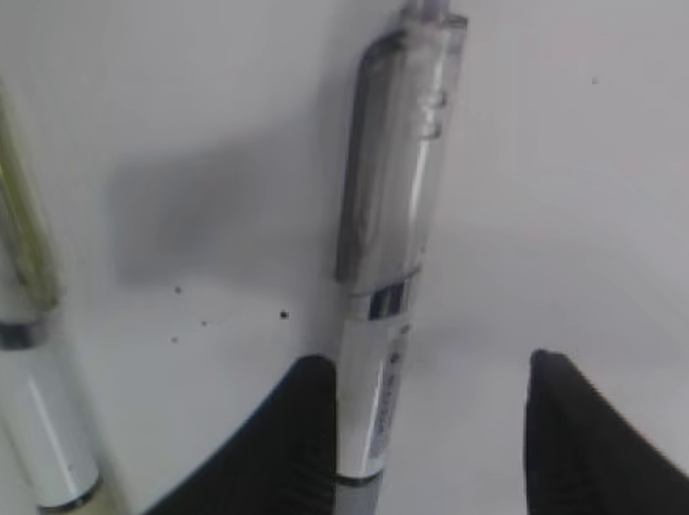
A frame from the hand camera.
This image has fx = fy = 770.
Query: Is the separation between the pen at pixel [408, 71] and the tool tip below 22 mm? Reply YES or NO.
Result: NO
